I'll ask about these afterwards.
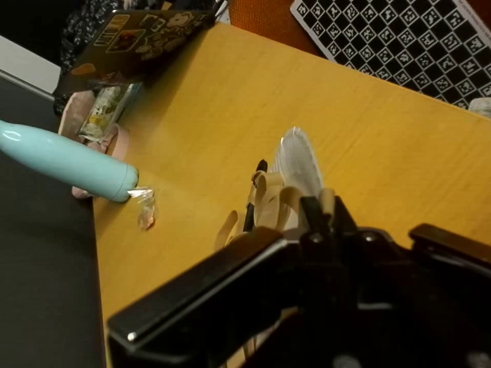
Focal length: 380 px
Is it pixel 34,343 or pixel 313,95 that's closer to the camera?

That would be pixel 313,95.

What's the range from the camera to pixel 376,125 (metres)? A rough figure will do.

Close to 0.30 meters.

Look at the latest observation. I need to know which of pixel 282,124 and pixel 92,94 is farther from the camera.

Pixel 92,94 is deeper.

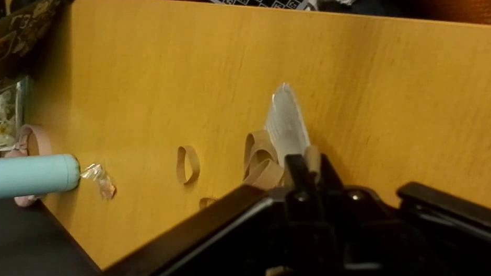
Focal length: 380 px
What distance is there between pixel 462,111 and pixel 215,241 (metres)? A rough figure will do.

Around 0.23 meters.

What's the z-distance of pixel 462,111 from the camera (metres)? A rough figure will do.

That's 0.27 meters.

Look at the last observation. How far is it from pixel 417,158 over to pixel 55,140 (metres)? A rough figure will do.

0.72 meters

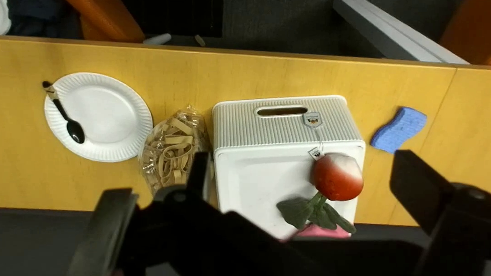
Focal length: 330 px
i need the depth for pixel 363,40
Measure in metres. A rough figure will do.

Maybe 1.54 meters.

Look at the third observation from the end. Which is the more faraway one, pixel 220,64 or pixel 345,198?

It would be pixel 220,64.

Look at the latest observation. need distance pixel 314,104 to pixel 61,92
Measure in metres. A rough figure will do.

I'd say 0.52 meters.

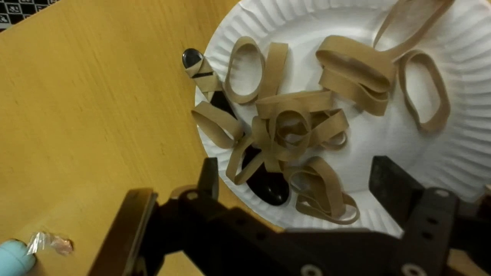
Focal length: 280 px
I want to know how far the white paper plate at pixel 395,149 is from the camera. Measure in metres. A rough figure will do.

The white paper plate at pixel 395,149 sits about 0.21 meters away.

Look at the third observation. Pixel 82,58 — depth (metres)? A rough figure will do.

Close to 0.64 meters.

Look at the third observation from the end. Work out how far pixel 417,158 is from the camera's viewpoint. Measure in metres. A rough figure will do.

Somewhere near 0.29 meters.

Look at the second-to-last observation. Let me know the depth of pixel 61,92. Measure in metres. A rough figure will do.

Roughly 0.68 meters.

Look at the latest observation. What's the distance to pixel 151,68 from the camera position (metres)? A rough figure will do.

I'd estimate 0.26 meters.

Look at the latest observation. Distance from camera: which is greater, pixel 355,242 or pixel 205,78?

It's pixel 205,78.

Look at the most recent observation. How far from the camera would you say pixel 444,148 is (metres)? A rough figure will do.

Approximately 0.20 meters.

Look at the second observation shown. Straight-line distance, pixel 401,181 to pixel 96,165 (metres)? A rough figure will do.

Roughly 0.52 meters in a straight line.

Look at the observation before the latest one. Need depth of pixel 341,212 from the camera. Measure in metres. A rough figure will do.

0.68 meters.

